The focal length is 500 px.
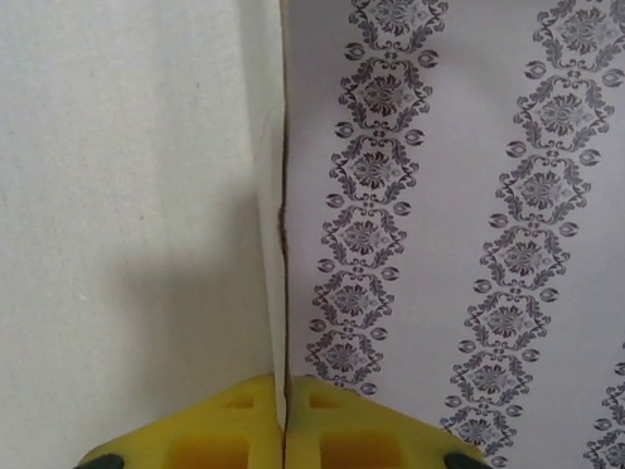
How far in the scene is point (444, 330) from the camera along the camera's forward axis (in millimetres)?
452

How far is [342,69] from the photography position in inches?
14.87

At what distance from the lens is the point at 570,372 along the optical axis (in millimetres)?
459

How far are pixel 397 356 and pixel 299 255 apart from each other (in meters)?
0.13

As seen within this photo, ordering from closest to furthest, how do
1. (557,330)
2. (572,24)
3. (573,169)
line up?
(572,24) → (573,169) → (557,330)

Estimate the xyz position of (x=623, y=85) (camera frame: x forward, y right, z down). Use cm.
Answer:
(37.4, 22.8, -11.0)

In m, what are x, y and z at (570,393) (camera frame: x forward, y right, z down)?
(0.466, 0.231, 0.143)

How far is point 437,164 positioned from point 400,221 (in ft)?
0.18

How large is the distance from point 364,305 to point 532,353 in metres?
0.15

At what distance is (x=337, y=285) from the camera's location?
1.449ft

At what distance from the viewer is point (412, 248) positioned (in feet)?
1.40

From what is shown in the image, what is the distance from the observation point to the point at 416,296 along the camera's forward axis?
1.449ft

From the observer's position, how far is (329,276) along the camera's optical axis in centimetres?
43.9

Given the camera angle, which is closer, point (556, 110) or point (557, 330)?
point (556, 110)

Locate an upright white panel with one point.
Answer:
(64, 159)

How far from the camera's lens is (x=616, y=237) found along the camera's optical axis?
41.4 cm

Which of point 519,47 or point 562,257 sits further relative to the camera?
point 562,257

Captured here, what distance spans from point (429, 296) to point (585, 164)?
0.16 meters
